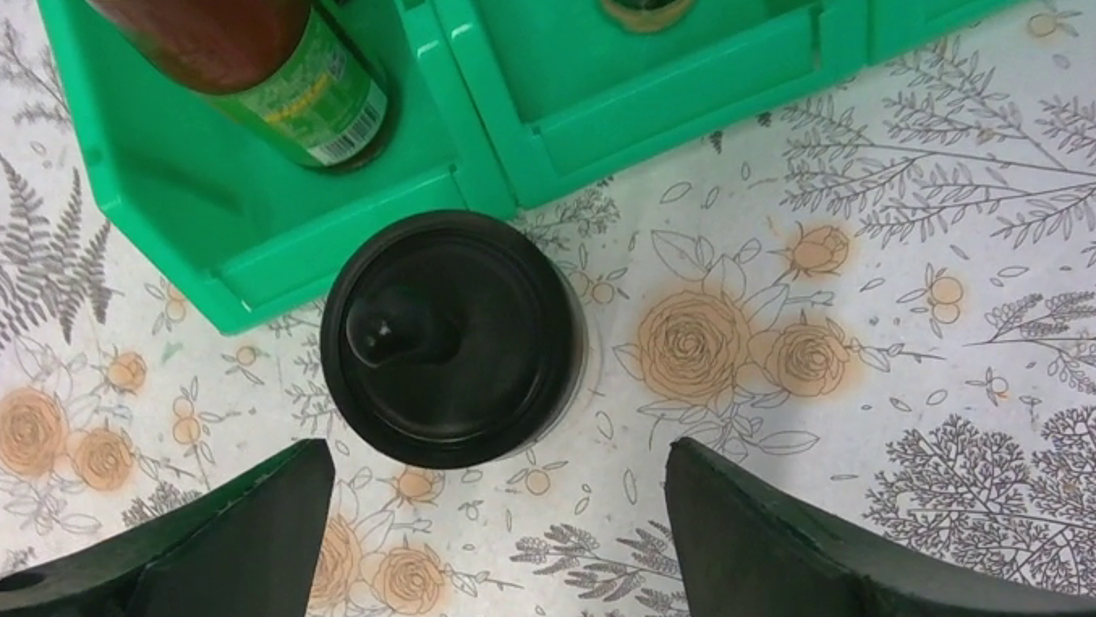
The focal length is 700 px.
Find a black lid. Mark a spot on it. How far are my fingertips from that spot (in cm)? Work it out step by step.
Where the fingertips would meet: at (495, 450), depth: about 14.9 cm
Black lid: at (450, 340), depth: about 14.8 cm
Ahead = object depth - fingertip depth = 14.8 - 14.9 = -0.1 cm
Right of the fingertips: about -0.9 cm
Down from the fingertips: about -2.3 cm
Straight-line distance = sqrt(ahead^2 + right^2 + down^2) = sqrt((-0.1)^2 + (-0.9)^2 + (-2.3)^2) = 2.5 cm
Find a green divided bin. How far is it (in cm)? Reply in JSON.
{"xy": [246, 225], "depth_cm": 28.3}
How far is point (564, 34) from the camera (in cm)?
27.1
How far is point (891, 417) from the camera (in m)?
0.246
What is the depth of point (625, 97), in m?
0.223
